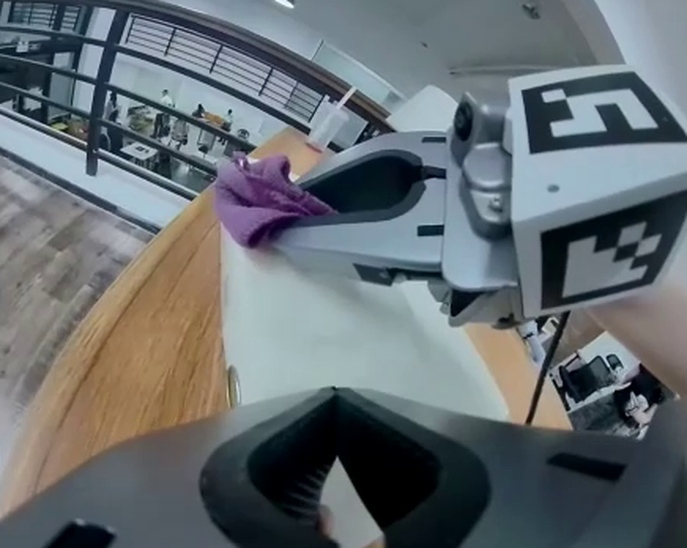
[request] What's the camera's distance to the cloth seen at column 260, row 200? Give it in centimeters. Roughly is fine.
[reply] 13
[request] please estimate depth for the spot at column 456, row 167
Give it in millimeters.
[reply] 107
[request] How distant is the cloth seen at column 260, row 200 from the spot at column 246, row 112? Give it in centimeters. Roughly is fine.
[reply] 495
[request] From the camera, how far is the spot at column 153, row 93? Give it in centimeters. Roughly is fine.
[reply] 293
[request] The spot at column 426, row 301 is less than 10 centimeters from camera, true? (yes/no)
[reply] No.
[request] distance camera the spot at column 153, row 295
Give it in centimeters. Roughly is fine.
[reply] 15
